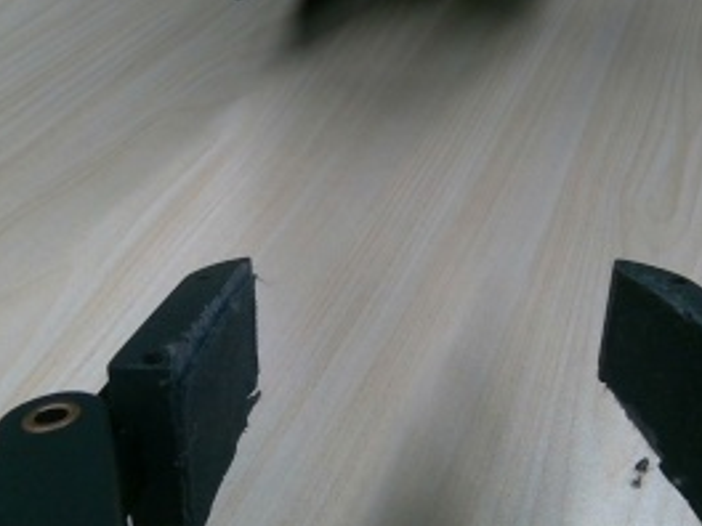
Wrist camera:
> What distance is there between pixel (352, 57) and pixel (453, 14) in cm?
6
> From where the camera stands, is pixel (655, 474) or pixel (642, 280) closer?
pixel (642, 280)
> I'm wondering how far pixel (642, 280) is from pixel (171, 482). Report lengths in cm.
7
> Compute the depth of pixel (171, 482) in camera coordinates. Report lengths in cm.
7
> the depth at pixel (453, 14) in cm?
27
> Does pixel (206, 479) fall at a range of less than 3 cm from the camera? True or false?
false
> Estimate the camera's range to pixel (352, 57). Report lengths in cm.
25
